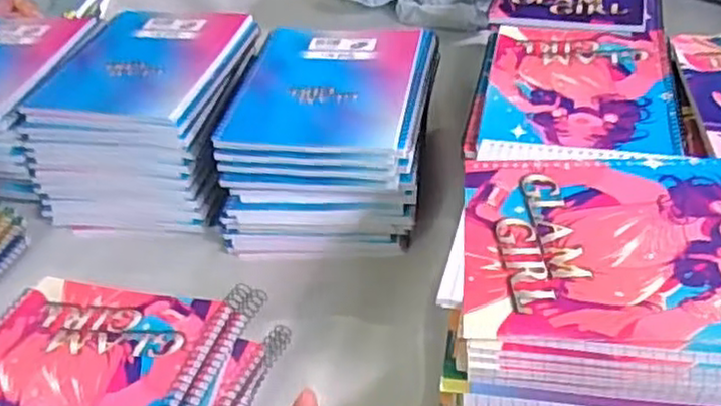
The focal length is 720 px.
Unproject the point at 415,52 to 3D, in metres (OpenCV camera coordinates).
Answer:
(0.051, -0.138, 0.667)

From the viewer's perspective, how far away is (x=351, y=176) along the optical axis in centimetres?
57.7

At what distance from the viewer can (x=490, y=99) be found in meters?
0.591

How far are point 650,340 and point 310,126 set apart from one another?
33.4cm

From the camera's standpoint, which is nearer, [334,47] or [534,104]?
[534,104]

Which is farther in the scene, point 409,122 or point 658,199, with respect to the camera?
point 409,122

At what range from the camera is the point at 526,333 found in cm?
35.2

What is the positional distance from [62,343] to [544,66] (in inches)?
17.33

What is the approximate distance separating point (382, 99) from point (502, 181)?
19.7 centimetres

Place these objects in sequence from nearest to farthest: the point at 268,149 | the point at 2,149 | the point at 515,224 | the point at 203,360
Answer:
the point at 515,224, the point at 203,360, the point at 268,149, the point at 2,149

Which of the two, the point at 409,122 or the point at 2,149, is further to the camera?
the point at 2,149

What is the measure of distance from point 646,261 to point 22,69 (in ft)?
2.021

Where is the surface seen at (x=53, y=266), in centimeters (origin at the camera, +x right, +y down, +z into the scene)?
(-27.5, 5.8, 66.3)

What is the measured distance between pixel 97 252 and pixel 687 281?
1.686 feet

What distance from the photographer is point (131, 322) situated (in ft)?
1.668

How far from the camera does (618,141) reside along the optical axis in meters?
0.535

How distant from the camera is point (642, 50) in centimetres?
63.6

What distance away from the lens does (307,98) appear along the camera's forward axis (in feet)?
2.059

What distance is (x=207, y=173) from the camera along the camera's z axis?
65.1 cm

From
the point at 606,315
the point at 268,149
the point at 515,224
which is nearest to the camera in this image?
the point at 606,315

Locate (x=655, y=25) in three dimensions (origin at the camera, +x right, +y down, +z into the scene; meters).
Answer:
(0.281, -0.169, 0.682)

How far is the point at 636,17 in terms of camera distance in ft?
2.272

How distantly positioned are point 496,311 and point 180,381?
0.212 metres
